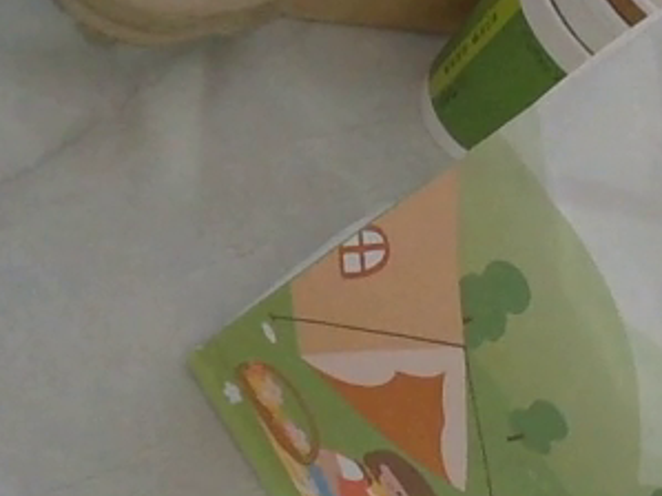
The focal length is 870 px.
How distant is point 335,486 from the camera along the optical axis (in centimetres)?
29.0

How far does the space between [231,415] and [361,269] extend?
0.354 feet

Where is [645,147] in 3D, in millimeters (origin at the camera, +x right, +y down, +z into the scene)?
(59, -19, 157)

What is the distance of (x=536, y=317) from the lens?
0.191m

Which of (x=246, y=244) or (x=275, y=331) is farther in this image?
(x=246, y=244)

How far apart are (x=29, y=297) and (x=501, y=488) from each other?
0.178 metres

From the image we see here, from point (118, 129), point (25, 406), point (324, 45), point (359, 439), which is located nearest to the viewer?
point (359, 439)

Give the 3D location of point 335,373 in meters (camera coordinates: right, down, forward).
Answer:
(0.002, 0.038, 0.264)

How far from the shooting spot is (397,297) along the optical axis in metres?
0.229

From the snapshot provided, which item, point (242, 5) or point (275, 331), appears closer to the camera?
point (275, 331)

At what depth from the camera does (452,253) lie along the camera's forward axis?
207 mm

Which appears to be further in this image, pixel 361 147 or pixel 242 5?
pixel 361 147

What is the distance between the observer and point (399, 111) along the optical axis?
414mm

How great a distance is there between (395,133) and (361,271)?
184 millimetres

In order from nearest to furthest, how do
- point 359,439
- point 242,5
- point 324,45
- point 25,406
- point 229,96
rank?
point 359,439, point 25,406, point 242,5, point 229,96, point 324,45

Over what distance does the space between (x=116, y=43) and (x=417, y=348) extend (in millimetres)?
202

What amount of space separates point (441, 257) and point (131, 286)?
15.5cm

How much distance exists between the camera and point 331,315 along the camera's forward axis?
25.4 centimetres

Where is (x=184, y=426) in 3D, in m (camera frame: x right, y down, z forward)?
(-0.052, 0.064, 0.320)

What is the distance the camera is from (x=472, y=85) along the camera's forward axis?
0.380 meters

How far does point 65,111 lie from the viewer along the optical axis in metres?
0.340

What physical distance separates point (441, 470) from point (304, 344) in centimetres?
5.8

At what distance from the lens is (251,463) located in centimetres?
32.3
